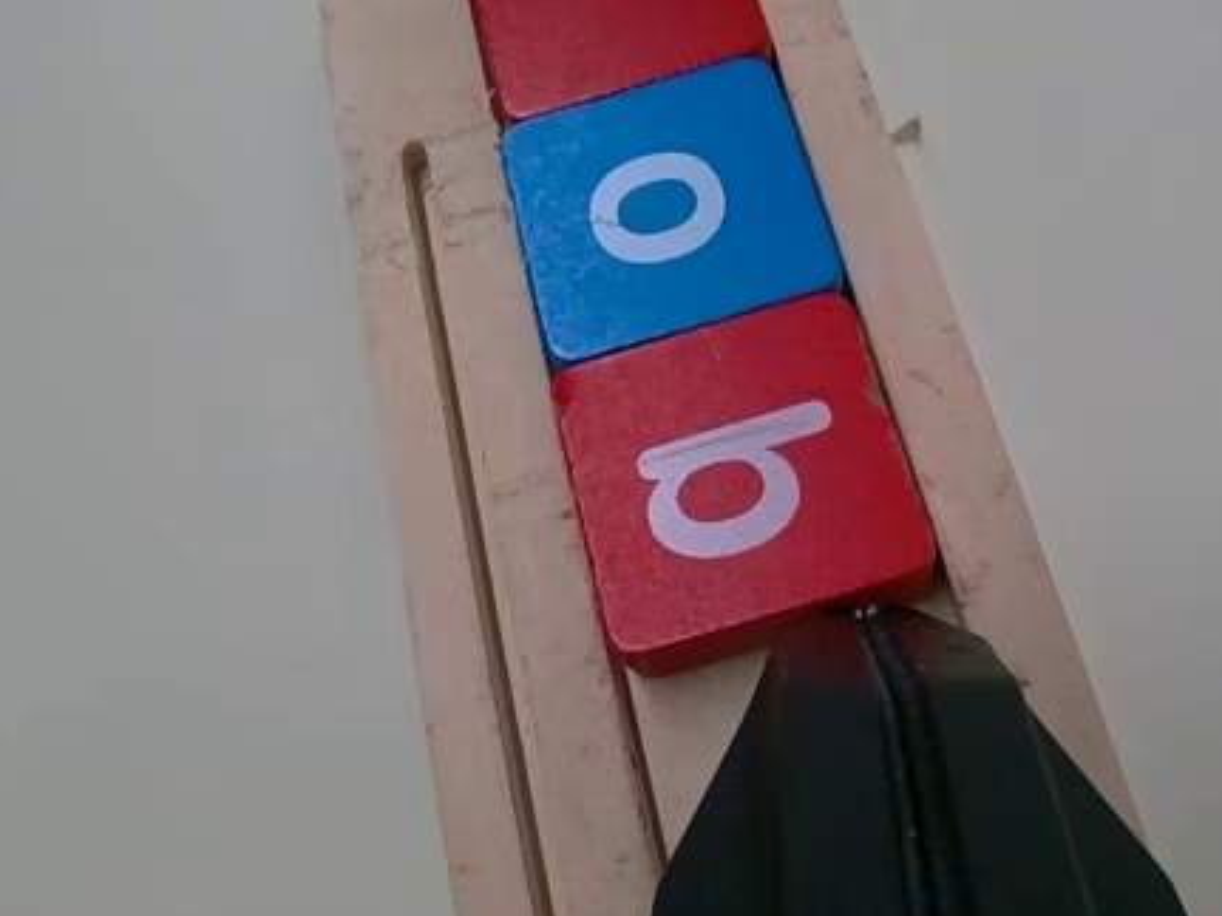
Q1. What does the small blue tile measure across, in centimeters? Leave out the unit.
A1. 3.1

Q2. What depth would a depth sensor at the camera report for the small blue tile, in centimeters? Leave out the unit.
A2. 12.3

